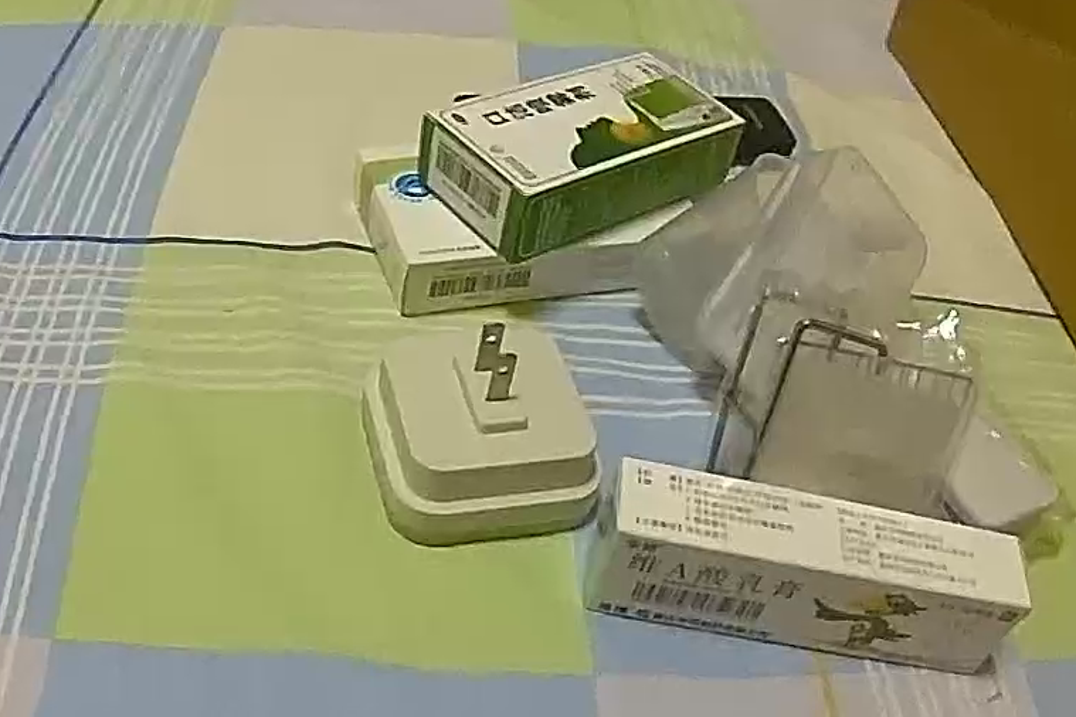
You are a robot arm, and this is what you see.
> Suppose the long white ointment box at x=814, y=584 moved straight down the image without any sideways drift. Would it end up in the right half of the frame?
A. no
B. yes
B.
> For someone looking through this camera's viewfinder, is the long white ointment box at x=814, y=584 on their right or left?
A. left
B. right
B.
